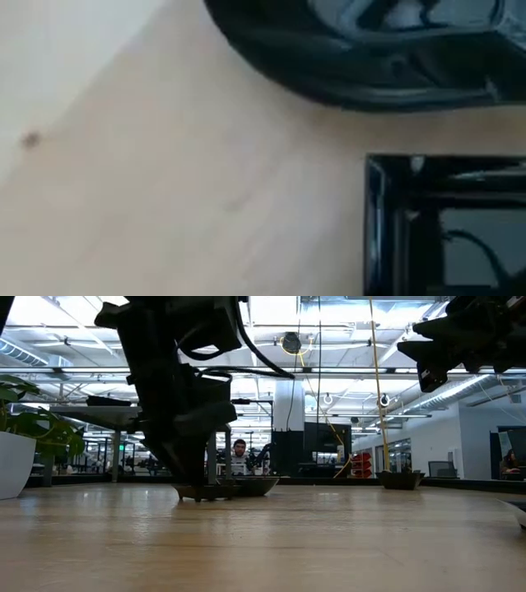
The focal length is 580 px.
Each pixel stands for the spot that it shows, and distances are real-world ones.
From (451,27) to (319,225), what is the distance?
0.164 feet

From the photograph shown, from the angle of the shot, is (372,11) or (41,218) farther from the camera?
(41,218)

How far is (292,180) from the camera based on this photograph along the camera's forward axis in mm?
131

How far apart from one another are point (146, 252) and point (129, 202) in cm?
1.3

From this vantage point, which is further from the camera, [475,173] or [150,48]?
[150,48]

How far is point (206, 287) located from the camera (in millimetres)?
130

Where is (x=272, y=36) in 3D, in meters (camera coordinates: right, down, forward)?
(0.002, -0.022, 0.117)

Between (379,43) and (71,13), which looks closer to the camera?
(379,43)

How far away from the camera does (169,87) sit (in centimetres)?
14.0

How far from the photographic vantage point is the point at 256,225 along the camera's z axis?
0.130 metres

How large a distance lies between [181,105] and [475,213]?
0.231 ft

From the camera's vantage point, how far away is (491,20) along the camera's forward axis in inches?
4.21

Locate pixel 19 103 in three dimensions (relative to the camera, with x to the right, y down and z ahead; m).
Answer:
(-0.060, -0.011, 0.146)

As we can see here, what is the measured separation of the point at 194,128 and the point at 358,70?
0.144ft

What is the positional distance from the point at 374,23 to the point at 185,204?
58 mm

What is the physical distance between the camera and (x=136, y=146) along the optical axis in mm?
139

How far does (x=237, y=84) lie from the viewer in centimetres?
13.7

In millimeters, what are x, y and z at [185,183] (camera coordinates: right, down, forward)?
(-18, 8, 135)

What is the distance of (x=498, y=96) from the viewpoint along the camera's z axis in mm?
106

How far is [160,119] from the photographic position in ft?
0.456

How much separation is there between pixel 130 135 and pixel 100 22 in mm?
30
